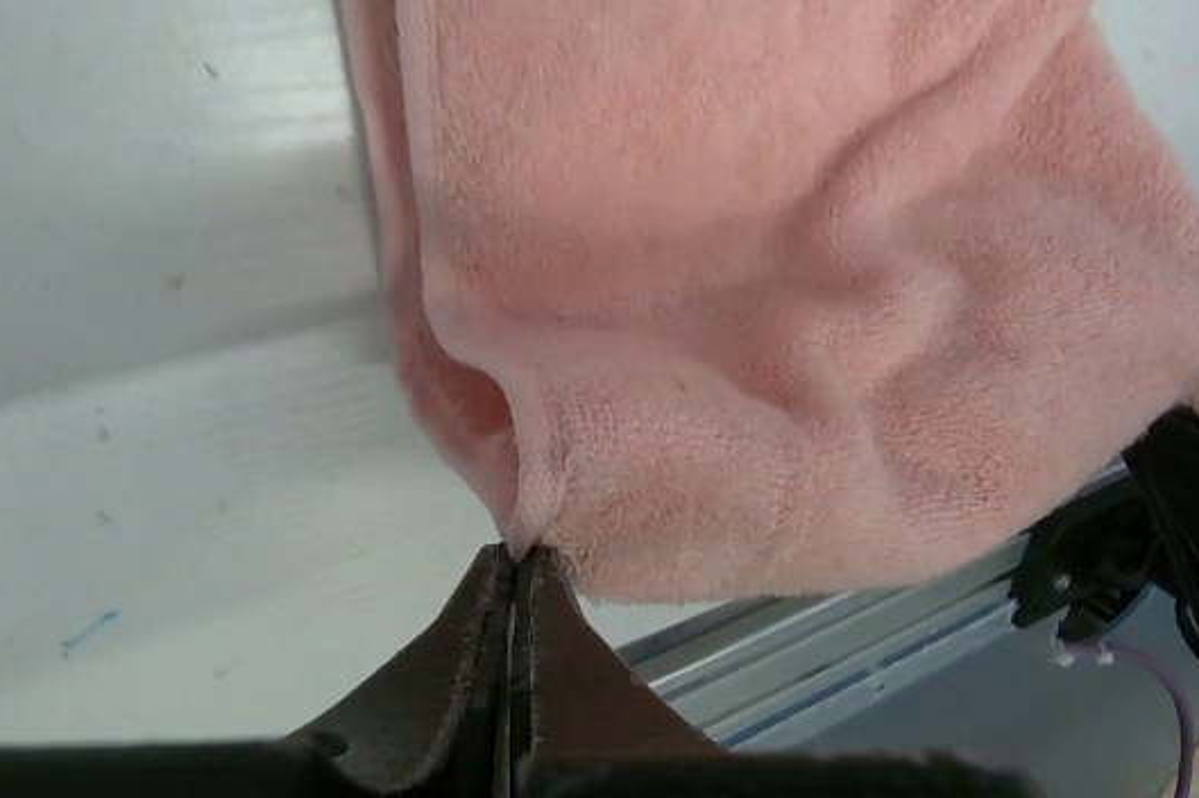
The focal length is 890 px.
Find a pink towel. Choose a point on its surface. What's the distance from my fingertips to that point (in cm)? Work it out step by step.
Where the fingertips would meet: at (523, 552), depth ≈ 14.8 cm
Pink towel: at (801, 252), depth ≈ 21.2 cm
Forward = object depth - fingertip depth = 21.2 - 14.8 = 6.4 cm
Right of the fingertips ≈ 6.3 cm
Down from the fingertips ≈ -6.1 cm
Straight-line distance = √(forward² + right² + down²) = √(6.4² + 6.3² + (-6.1)²) = 10.9 cm
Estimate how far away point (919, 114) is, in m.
0.211
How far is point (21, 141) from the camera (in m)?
0.146
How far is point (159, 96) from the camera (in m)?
0.152
